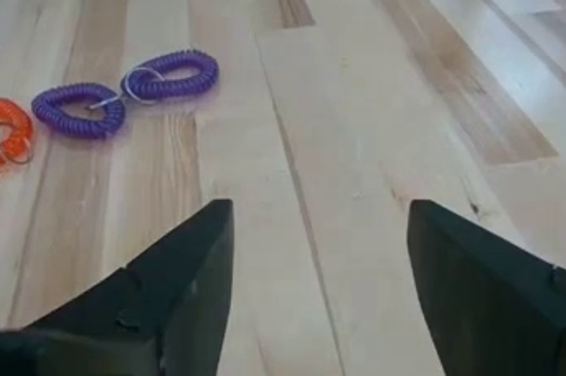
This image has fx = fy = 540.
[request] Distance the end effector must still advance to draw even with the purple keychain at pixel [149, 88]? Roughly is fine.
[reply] 21 cm
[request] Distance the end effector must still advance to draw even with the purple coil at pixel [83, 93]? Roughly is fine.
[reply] 21 cm
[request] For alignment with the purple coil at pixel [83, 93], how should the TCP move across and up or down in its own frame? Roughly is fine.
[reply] Left by 12 cm, down by 3 cm
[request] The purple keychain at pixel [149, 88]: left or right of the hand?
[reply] Left
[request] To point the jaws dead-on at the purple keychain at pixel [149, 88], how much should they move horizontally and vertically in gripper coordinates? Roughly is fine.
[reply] Left by 9 cm, down by 3 cm
